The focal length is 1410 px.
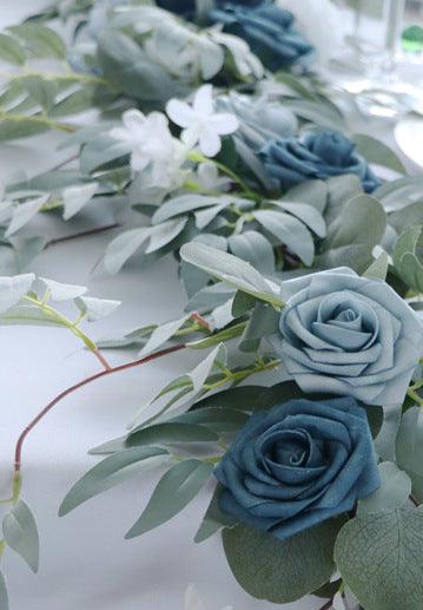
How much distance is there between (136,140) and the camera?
783 millimetres

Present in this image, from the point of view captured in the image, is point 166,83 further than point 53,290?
Yes

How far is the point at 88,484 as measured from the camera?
56 cm

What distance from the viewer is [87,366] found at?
2.22 ft

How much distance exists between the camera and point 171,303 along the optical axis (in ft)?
2.43

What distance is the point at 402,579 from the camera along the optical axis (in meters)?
0.51

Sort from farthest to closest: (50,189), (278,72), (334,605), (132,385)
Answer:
1. (278,72)
2. (50,189)
3. (132,385)
4. (334,605)

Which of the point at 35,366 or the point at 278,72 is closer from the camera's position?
the point at 35,366

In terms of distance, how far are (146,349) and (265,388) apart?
0.18ft

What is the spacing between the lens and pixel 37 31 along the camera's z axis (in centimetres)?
93

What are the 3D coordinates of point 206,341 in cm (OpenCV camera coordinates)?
(0, 2, 62)

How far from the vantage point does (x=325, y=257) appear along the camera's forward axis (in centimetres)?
69

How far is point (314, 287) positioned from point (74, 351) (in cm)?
16

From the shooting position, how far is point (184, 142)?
77 centimetres

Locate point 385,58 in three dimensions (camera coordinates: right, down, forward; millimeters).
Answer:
(135, -190, 1088)

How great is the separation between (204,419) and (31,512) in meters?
0.08

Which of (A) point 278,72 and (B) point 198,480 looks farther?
(A) point 278,72

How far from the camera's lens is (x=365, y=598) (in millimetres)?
508

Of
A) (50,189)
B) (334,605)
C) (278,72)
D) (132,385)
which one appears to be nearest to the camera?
(334,605)

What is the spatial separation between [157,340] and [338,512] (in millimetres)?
124

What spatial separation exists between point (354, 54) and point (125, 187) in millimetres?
407

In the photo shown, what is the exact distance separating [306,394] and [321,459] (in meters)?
0.05

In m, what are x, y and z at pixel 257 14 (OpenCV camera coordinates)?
(0.03, -0.21, 1.03)
